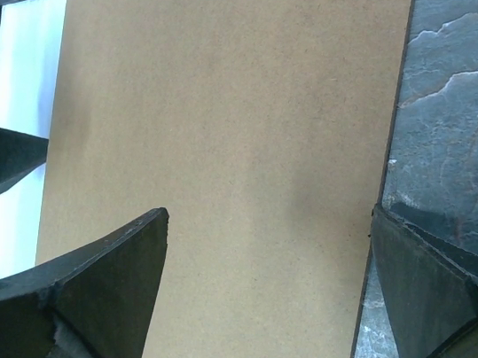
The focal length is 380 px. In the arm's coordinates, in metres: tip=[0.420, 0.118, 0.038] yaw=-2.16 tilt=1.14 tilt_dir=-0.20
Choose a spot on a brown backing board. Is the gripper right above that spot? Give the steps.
Brown backing board: at (229, 65)
Spot straight below the gripper: (312, 215)
Offset right in the picture ≈ -0.048 m
Offset up in the picture ≈ 0.081 m
Picture right, in the arm's axes = (cos(yaw), sin(yaw)) = (cos(-2.16), sin(-2.16)) = (-0.556, -0.831)
Picture up, in the arm's axes = (-sin(yaw), cos(yaw)) = (0.831, -0.556)
Move = offset right × picture right + offset up × picture up = -0.048 × (-0.556, -0.831) + 0.081 × (0.831, -0.556) = (0.094, -0.005) m
Goal = tip + move = (0.420, 0.118) + (0.094, -0.005) = (0.514, 0.113) m
Distance to move = √(0.094² + (-0.005)²) = 0.094 m
Lined up (within 0.02 m)? 0.094 ≥ 0.02, so no
